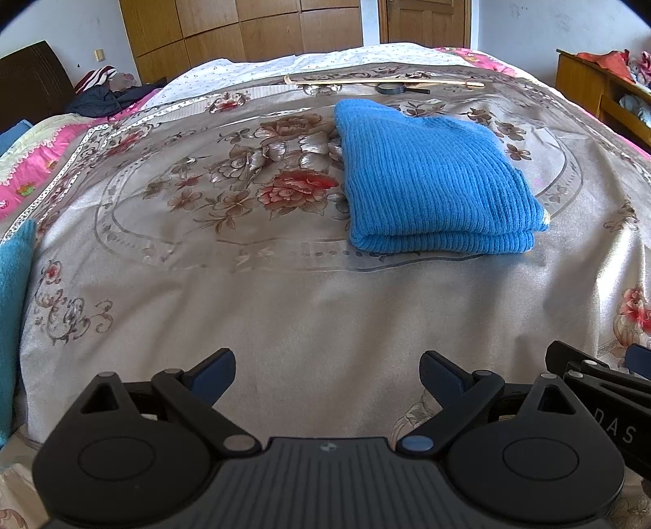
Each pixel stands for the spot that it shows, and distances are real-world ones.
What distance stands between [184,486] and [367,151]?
0.861ft

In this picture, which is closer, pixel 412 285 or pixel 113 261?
pixel 412 285

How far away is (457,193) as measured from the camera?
0.219 meters

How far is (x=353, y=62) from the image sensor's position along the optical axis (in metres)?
0.755

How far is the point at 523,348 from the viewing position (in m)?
0.168

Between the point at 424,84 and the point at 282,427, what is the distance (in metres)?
0.670

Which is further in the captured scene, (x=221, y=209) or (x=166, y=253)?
(x=221, y=209)

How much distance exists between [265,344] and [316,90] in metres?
0.578

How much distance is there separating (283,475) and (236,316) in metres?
0.160

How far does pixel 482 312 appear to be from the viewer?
190mm

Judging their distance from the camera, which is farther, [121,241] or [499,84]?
[499,84]

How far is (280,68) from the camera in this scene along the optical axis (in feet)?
2.592

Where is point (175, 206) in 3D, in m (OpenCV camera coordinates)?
(-0.168, -0.082, 0.297)

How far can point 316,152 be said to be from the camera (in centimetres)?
33.8

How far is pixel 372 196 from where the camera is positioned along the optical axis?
226 millimetres

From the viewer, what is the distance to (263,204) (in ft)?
0.925

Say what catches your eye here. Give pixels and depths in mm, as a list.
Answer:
- folded blue ribbed-knit sweater (431, 175): 226 mm

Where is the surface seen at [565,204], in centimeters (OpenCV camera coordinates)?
(25.5, -8.3, 24.3)
